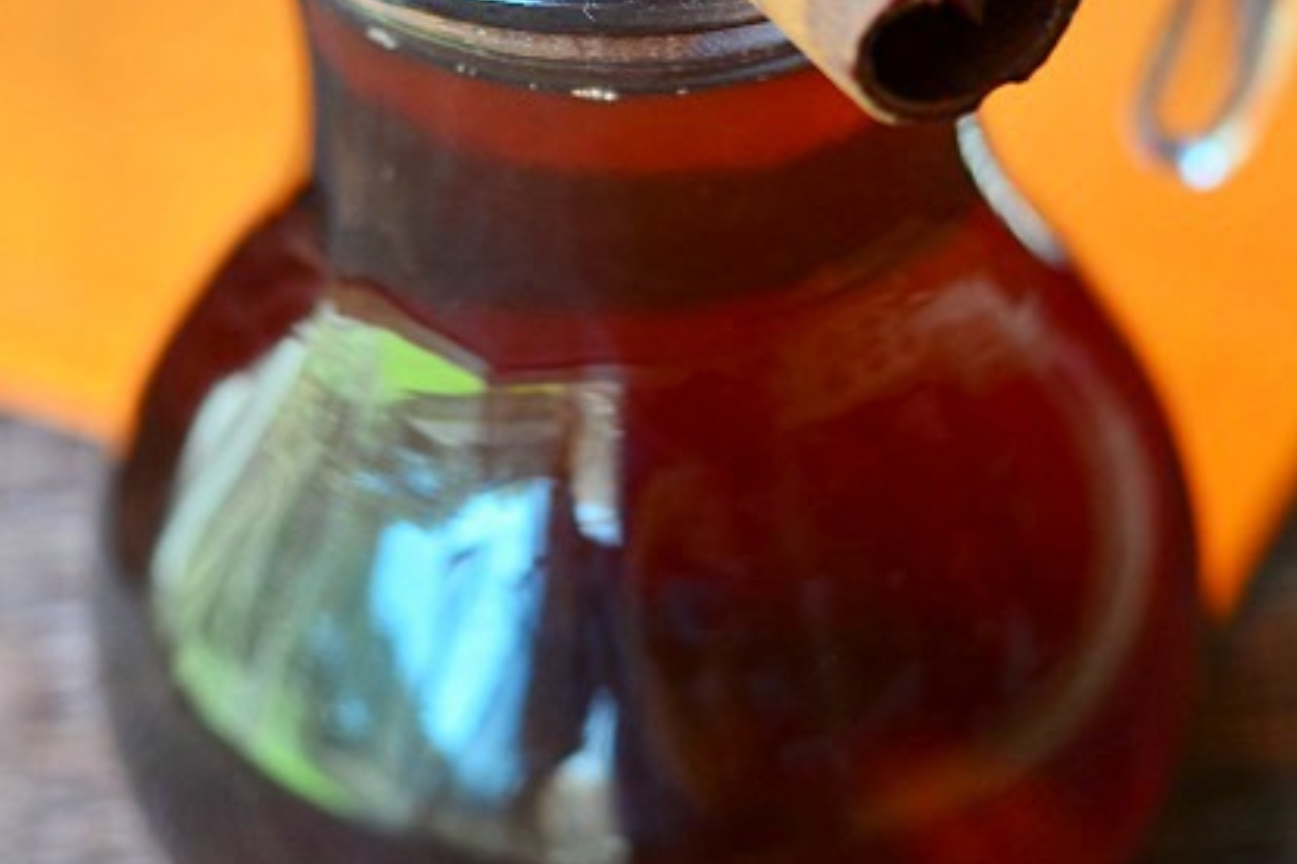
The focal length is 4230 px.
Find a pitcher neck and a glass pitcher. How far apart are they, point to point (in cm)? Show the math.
Pitcher neck: at (597, 194), depth ≈ 27.6 cm
Glass pitcher: at (665, 400), depth ≈ 28.3 cm
Offset in the image plane ≈ 1.4 cm
Depth offset = 28.3 - 27.6 = 0.7 cm
Straight-line distance = sqrt(offset in the image plane^2 + depth offset^2) = sqrt(1.4^2 + 0.7^2) = 1.6 cm
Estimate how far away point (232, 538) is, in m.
0.300
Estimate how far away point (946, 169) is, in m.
0.289
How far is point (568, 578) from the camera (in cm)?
28.5
